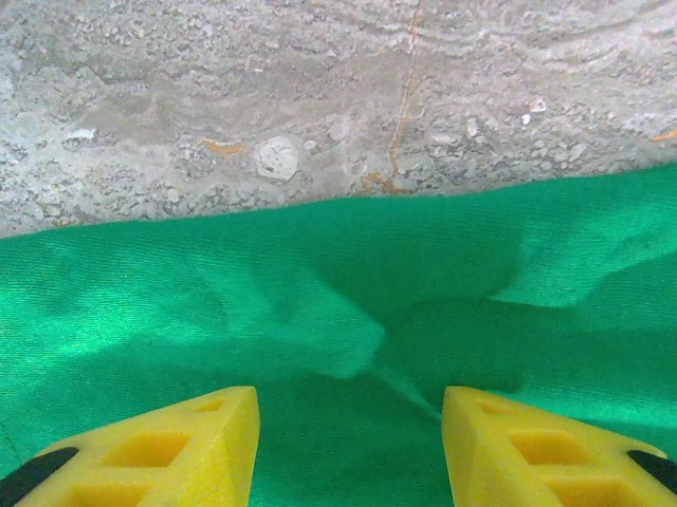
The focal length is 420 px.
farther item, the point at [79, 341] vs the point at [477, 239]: The point at [79, 341].
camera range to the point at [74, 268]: 9.7 centimetres.
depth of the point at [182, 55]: 9.8 centimetres.
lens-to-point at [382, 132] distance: 9.3 centimetres.
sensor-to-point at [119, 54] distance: 10.1 centimetres.
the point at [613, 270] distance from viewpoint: 8.3 centimetres.
